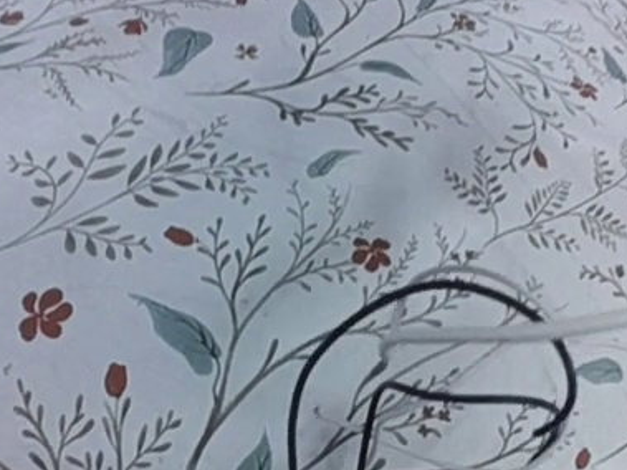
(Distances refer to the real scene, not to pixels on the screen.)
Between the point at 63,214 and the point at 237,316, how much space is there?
6.5cm

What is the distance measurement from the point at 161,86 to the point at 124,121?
0.072 feet

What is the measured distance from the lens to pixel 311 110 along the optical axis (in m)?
0.215

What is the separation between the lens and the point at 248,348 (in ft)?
0.520

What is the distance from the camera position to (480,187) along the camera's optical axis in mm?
214

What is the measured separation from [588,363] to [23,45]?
0.250 meters

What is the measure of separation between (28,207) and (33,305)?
3.4 centimetres

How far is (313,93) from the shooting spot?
0.723 feet

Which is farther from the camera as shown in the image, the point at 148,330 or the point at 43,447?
the point at 148,330

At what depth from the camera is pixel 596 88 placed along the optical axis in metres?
0.282

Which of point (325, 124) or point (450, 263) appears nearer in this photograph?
point (450, 263)

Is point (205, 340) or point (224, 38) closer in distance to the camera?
point (205, 340)

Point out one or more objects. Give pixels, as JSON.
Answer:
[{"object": "white wire", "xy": [586, 323]}]

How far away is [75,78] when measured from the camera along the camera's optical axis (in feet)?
0.648

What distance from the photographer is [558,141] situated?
245 mm

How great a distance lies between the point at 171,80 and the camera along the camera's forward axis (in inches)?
8.15

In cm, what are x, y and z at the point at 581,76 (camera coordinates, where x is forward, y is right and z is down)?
(28.3, 14.8, -9.1)

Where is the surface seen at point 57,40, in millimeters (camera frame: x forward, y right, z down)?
(207, -105, -80)
